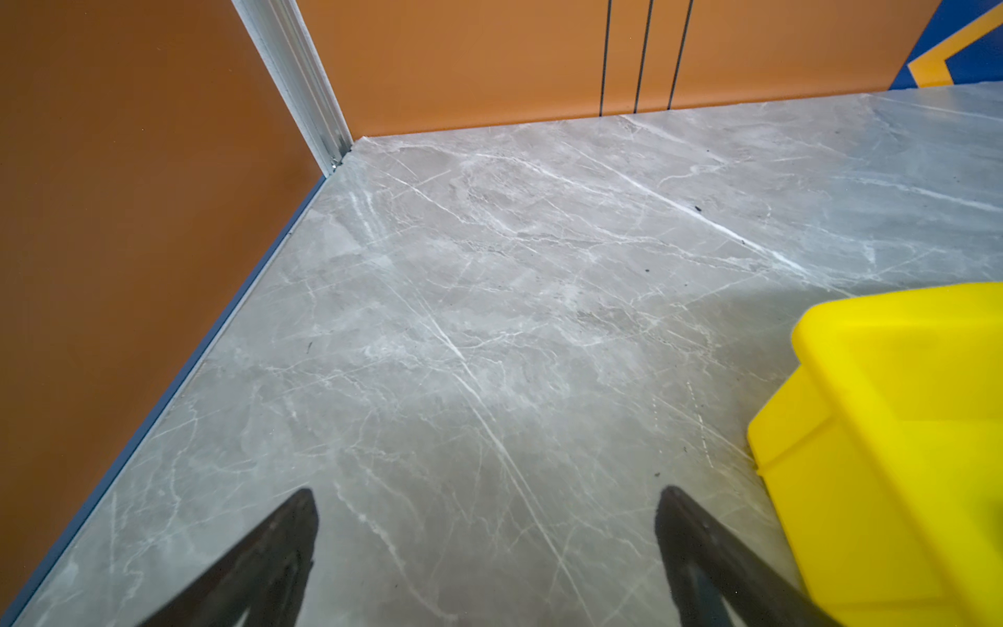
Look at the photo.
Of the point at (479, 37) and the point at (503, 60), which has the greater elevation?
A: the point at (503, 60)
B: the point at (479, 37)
B
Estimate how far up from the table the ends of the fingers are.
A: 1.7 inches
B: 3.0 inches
B
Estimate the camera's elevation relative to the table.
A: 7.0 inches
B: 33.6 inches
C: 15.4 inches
A
